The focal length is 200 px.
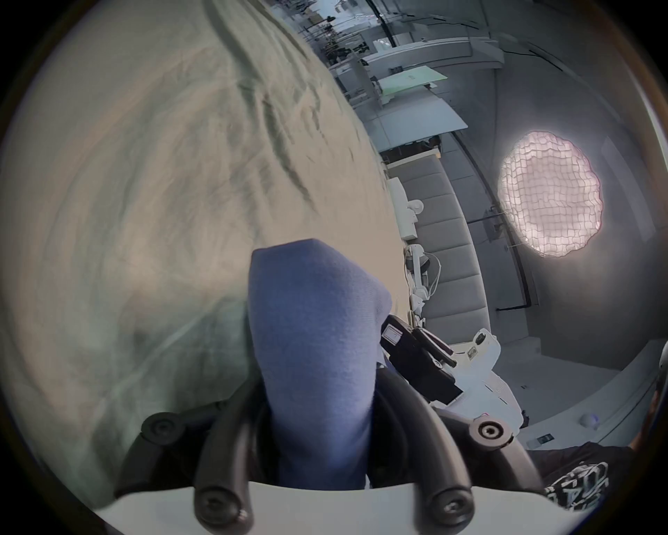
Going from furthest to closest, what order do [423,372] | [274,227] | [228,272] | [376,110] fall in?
[376,110], [423,372], [274,227], [228,272]

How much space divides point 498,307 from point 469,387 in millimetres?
5147

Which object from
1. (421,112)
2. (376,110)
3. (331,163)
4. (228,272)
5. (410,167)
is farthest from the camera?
(376,110)

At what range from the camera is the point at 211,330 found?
7.7 centimetres

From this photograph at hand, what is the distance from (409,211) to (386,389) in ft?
2.919

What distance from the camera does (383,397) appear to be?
63 millimetres

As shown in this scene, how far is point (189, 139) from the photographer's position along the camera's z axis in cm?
7.5

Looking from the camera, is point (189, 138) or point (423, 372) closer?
point (189, 138)

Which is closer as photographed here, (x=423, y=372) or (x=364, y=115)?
(x=423, y=372)

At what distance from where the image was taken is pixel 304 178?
18.3 cm

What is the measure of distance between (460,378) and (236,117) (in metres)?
0.304

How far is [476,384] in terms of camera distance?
0.144 meters

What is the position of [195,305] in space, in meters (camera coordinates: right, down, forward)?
(-0.061, 0.017, 0.073)

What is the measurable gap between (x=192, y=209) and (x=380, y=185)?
2.293 ft

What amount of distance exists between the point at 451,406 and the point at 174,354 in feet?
0.759

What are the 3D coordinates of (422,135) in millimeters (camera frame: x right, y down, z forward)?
(1278, -1924, 2256)

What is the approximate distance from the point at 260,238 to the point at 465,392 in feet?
0.758

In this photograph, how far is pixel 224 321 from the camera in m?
0.084

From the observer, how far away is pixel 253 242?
11.3cm

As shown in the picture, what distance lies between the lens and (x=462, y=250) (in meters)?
0.868

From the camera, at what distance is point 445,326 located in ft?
2.733

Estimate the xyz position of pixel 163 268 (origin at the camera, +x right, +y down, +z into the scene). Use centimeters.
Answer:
(-7.1, 0.0, 6.2)

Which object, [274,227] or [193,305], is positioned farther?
[274,227]
